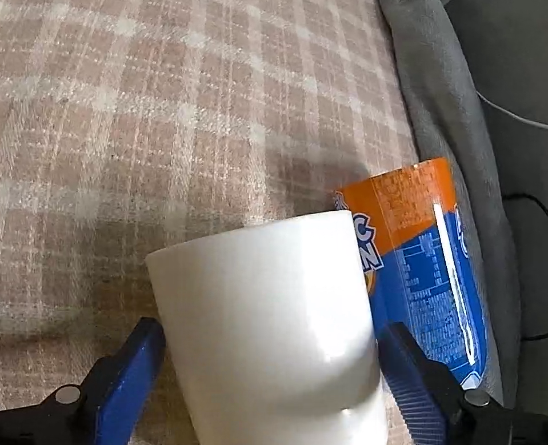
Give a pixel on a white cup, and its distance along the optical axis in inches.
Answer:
(278, 353), 3 in
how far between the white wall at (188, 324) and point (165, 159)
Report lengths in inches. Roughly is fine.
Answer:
I can't find the white wall in this picture.
